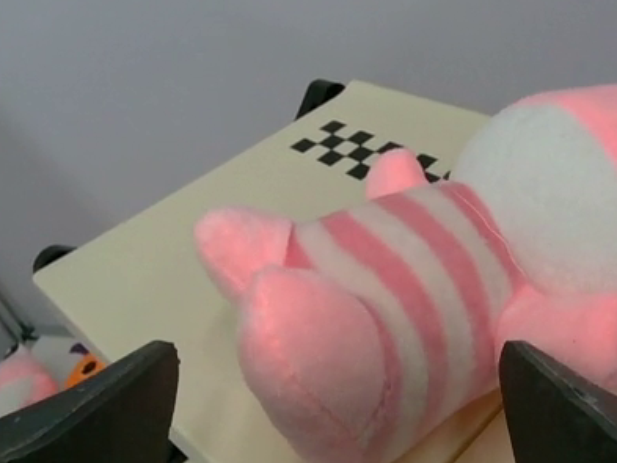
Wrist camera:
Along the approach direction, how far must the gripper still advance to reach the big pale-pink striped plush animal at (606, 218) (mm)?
About 30 millimetres
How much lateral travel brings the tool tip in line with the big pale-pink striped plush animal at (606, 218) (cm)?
Right by 6.9 centimetres
